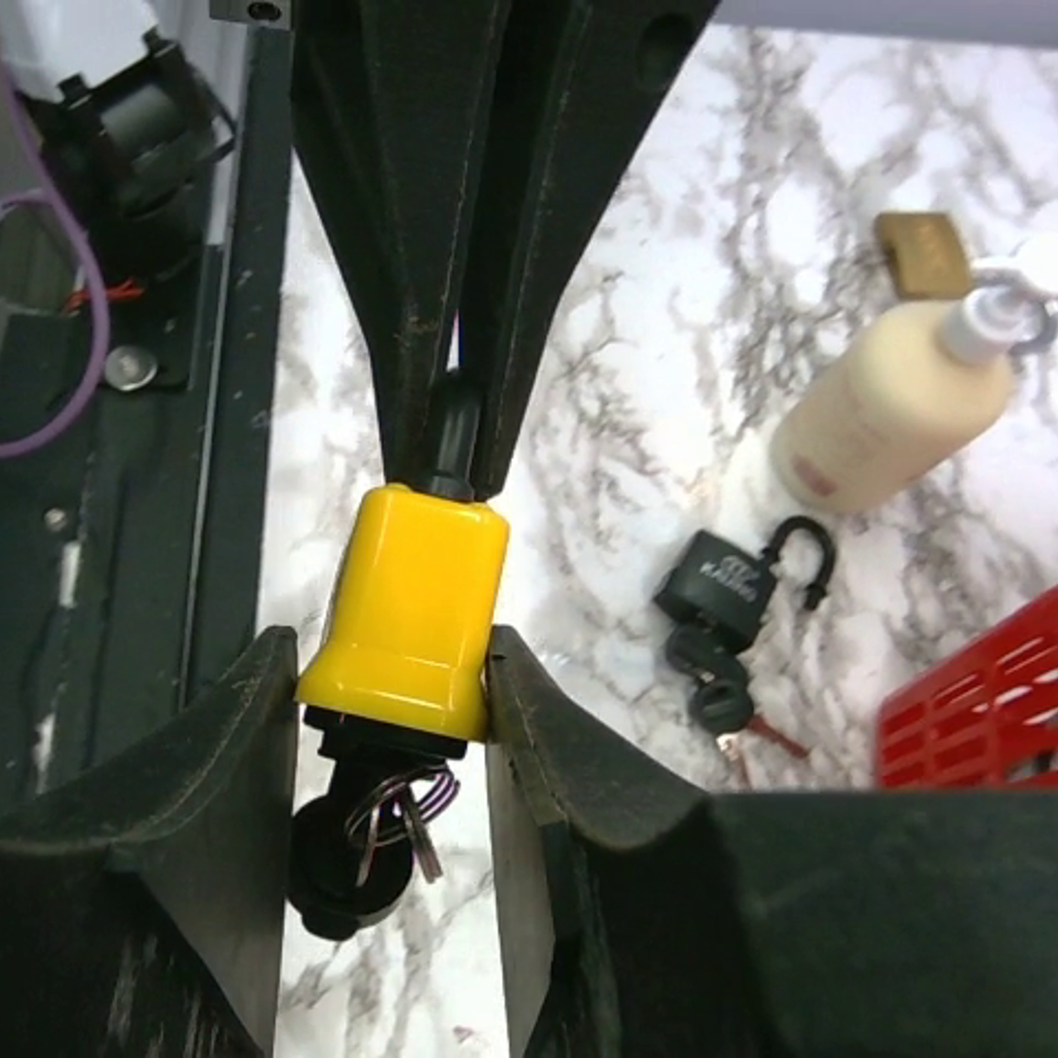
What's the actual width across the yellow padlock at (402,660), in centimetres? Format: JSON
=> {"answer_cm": 2.3}
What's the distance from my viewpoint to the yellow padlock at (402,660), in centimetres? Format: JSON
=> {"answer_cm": 12.0}
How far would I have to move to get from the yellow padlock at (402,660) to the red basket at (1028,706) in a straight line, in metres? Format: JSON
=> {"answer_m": 0.326}
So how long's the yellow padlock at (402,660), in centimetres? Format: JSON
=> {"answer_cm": 3.3}
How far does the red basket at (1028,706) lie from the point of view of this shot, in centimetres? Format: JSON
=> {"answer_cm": 33.6}
